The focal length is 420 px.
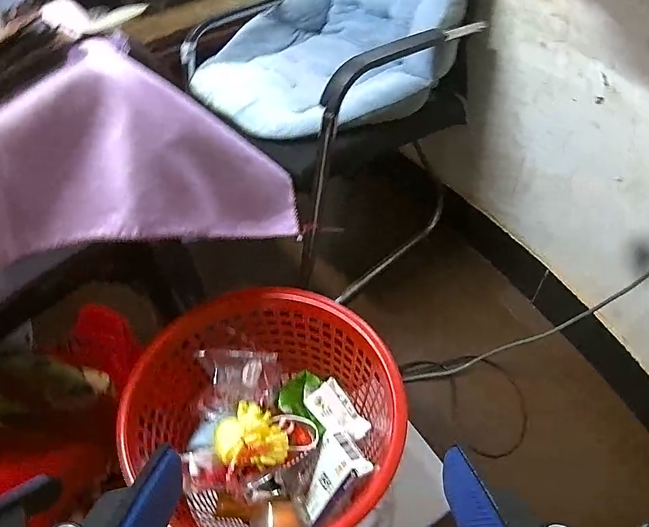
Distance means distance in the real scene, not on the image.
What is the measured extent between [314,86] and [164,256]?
0.564 meters

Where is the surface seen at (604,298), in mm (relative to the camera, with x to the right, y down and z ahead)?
(630, 50, 790)

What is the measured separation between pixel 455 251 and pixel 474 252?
0.054m

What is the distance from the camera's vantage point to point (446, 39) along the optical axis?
0.650 m

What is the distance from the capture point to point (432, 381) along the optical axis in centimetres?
87.5

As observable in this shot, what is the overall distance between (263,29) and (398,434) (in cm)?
99.5

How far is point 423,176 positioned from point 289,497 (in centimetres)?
99.9

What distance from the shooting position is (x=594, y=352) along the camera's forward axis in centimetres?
83.8

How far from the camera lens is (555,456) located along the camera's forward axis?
0.730 meters

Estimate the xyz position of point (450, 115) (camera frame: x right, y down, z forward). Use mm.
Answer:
(263, -324, 831)

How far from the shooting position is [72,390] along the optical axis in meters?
0.392

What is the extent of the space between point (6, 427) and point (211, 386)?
0.715 ft

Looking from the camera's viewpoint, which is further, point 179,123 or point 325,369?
point 325,369

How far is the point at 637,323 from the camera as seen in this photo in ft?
2.359

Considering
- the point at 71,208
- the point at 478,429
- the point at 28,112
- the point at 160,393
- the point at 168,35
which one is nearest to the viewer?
the point at 28,112

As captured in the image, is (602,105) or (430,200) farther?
(430,200)

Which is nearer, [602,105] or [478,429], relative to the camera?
[602,105]

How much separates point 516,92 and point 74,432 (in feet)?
3.099

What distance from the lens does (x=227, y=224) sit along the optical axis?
288 mm

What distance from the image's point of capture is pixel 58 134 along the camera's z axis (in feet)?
0.679

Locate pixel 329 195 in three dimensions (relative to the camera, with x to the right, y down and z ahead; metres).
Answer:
(0.017, -0.207, 1.262)

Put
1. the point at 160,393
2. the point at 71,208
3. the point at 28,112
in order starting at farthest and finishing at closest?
1. the point at 160,393
2. the point at 71,208
3. the point at 28,112

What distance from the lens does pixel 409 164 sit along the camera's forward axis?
3.852 ft
